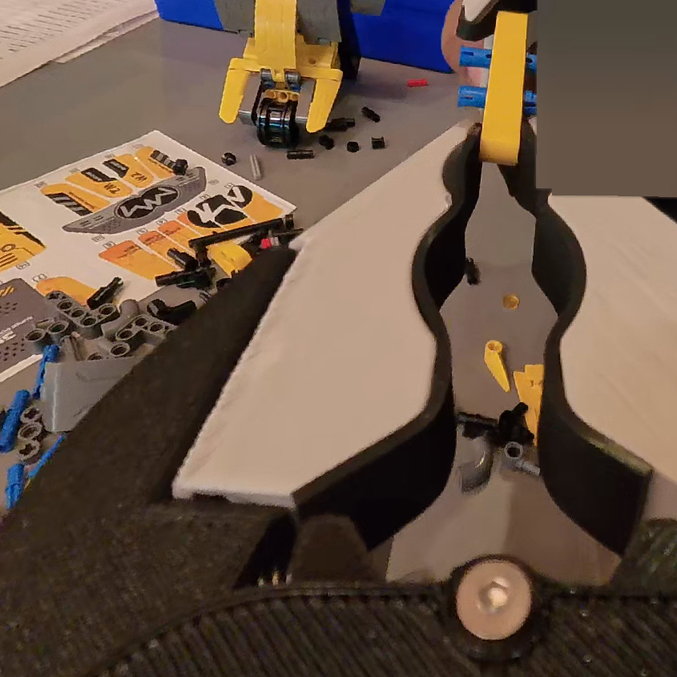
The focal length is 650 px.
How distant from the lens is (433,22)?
1.503 feet

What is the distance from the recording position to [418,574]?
234 mm

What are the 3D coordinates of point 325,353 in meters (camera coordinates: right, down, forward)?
(-0.001, 0.001, 0.084)

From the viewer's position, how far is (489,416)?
0.890 ft

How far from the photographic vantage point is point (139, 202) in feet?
1.265

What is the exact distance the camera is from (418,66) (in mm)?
499

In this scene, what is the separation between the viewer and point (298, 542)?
0.225 ft

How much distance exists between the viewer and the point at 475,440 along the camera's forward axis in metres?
0.257

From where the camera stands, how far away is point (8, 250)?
362mm

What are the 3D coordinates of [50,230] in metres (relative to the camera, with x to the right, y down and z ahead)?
(-0.141, -0.060, 0.372)

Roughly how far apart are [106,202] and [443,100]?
232 mm

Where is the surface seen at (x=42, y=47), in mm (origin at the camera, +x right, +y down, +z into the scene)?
(-220, -226, 526)

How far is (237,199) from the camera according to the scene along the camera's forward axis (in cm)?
38.3

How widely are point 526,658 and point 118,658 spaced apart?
0.101 feet
